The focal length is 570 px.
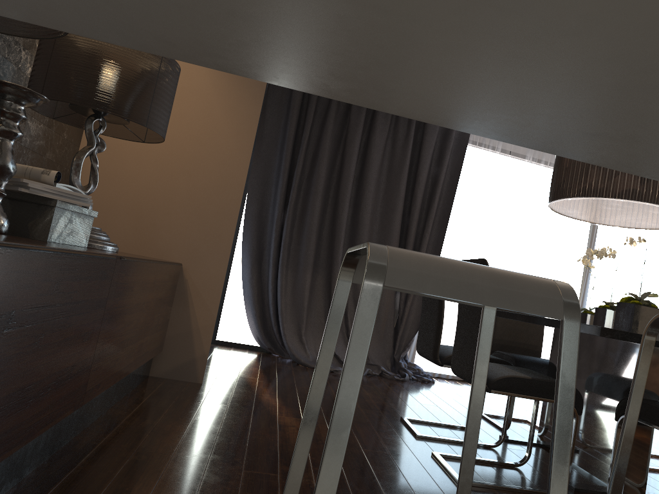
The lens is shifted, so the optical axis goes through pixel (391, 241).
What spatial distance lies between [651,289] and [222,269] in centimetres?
510

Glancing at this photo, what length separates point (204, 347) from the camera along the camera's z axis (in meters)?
3.42

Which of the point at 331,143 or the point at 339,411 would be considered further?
the point at 331,143

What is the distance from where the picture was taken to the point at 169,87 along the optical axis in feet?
8.67

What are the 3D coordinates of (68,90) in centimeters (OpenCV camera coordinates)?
(-134, -63, 235)

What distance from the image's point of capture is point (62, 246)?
181 centimetres

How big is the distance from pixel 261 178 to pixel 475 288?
180 inches

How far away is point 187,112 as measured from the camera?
348 cm

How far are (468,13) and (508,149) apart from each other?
578 centimetres

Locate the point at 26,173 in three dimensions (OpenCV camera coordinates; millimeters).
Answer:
(-1344, -248, 2081)

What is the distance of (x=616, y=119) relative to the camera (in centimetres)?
63

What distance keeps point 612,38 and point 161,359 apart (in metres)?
3.41

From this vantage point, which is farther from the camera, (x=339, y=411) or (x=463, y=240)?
(x=463, y=240)

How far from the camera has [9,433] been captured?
140 centimetres

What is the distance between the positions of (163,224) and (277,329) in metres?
1.91

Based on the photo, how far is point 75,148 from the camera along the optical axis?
329cm

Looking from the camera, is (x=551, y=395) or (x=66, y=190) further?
(x=551, y=395)

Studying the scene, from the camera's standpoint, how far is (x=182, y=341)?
3395 mm

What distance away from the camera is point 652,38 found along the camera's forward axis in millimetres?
447

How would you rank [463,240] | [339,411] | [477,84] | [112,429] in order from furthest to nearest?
[463,240], [112,429], [339,411], [477,84]

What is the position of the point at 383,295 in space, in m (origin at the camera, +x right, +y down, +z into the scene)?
(-0.08, 0.52, 5.42)

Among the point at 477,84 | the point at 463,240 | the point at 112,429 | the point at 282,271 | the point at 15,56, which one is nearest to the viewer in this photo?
the point at 477,84

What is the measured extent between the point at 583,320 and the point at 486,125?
2.84 meters
